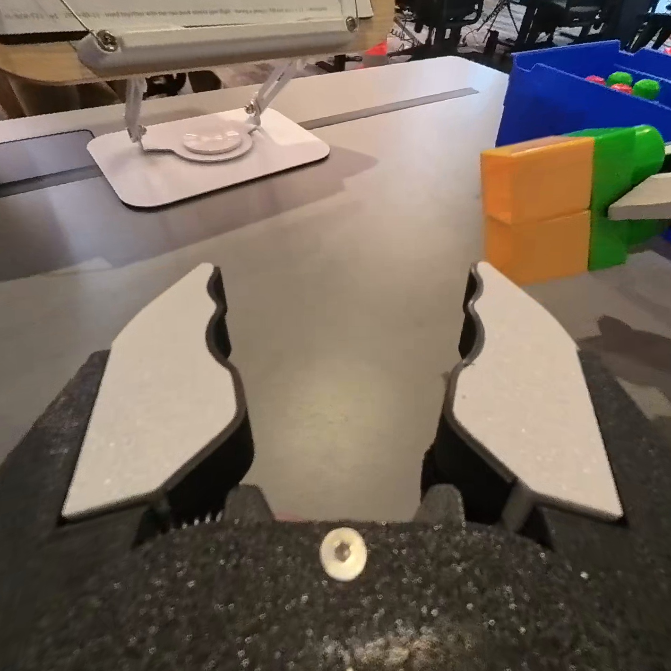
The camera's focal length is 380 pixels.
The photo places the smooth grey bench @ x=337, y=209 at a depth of 35 centimeters.
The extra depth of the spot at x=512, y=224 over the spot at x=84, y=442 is 10 centimeters.
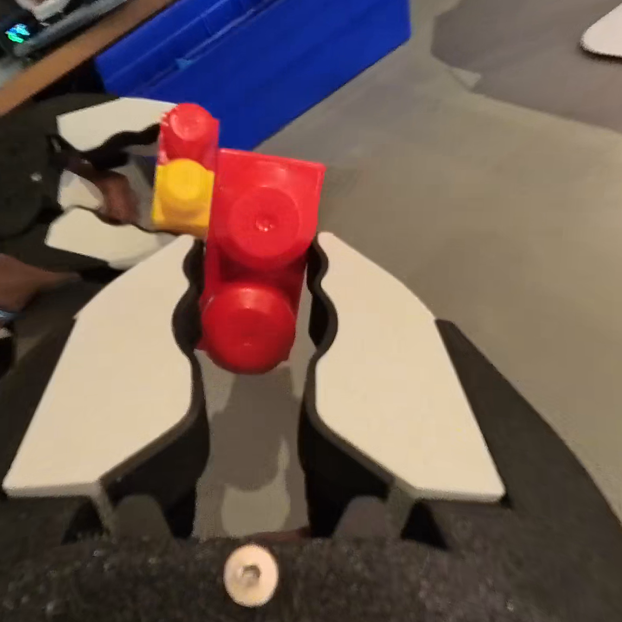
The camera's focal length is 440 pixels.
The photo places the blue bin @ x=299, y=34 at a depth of 36 centimeters.
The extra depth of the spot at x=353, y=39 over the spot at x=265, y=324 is 27 centimeters.
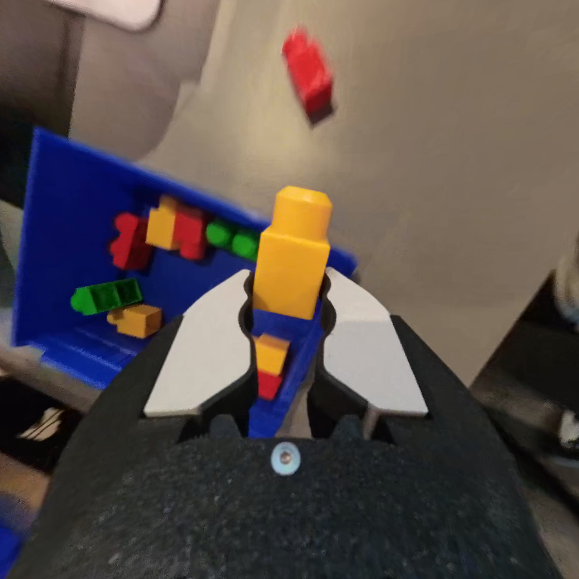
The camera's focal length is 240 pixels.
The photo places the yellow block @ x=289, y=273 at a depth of 11 centimeters.
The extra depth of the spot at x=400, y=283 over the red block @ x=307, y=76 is 6 centimeters.
